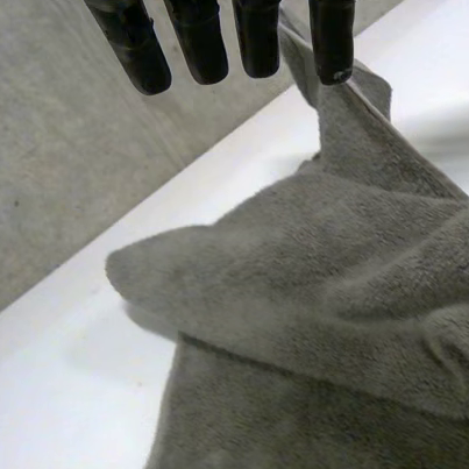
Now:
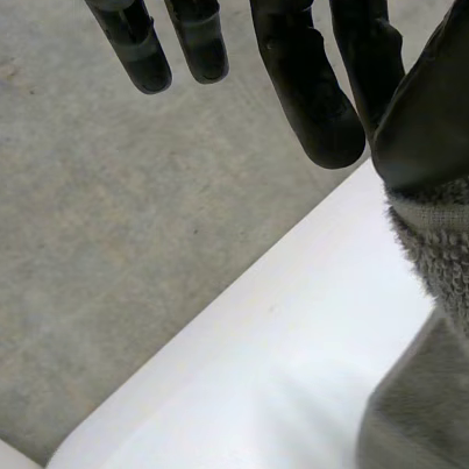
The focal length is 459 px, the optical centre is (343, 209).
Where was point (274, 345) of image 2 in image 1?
[90, 330]
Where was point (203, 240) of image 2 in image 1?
[25, 213]
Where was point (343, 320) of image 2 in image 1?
hidden
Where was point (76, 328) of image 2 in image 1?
out of view
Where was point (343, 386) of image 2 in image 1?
[150, 374]
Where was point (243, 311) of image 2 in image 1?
[69, 293]
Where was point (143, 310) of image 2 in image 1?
out of view
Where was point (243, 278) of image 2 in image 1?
[77, 257]
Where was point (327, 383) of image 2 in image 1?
[134, 371]
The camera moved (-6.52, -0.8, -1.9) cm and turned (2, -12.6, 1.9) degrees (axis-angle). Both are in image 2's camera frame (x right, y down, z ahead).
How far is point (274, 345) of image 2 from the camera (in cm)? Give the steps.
Match in image 1: (90, 330)
Lens distortion: small
Without the rotation = (90, 330) rotated by (-2, 12.6, -1.9) degrees = (211, 342)
Disparity in x = 211 - 274 = -63 px
Pixels from centre = 211 - 343 = -132 px
Depth = (focal length · move right - pixels from centre · move ahead) / disparity = (459 · (-6.52) - (-132) · (-1.9)) / (-63) = (-2992.68 - 250.8) / (-63) = -3243.48 / (-63) = 51.5 cm
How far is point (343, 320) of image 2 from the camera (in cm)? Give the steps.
Match in image 1: hidden, so can't triangulate
Depth by eye ≈ 46.6 cm
